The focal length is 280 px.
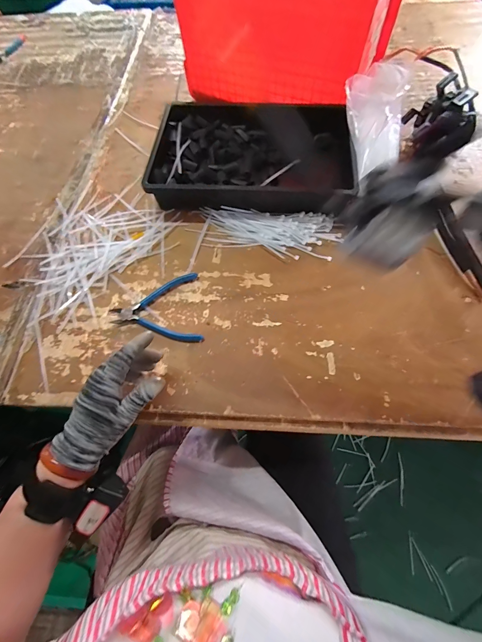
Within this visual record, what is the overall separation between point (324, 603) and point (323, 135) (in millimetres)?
718

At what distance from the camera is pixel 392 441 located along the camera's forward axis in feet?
3.305

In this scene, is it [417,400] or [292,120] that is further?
[292,120]

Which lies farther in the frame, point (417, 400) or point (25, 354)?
point (25, 354)

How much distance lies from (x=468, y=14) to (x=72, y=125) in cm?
115.2

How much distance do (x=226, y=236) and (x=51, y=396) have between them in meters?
0.373

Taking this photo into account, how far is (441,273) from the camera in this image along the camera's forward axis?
452 mm

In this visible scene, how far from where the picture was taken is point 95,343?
0.437 metres

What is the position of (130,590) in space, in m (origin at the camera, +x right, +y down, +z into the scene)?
(-0.086, 0.210, 0.221)

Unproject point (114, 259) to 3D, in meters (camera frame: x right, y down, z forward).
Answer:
(-0.218, -0.106, 0.489)

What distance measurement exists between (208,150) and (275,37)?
235mm

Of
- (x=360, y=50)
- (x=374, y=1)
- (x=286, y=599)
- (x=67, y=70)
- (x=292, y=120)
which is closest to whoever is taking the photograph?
(x=286, y=599)

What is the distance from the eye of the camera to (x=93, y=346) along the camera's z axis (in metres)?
0.435

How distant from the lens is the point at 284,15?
500mm

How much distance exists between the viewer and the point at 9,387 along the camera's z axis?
0.413 metres

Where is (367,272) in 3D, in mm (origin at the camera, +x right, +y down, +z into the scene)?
(207, -79, 464)

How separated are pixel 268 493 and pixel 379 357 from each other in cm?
28.3

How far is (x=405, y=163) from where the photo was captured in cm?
60.4

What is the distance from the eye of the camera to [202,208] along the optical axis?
0.532 m

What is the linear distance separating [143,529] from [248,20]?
882 mm

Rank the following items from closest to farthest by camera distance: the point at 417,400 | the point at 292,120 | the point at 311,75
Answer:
the point at 417,400 < the point at 311,75 < the point at 292,120

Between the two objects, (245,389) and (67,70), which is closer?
(245,389)

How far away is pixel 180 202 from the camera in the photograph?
523 mm
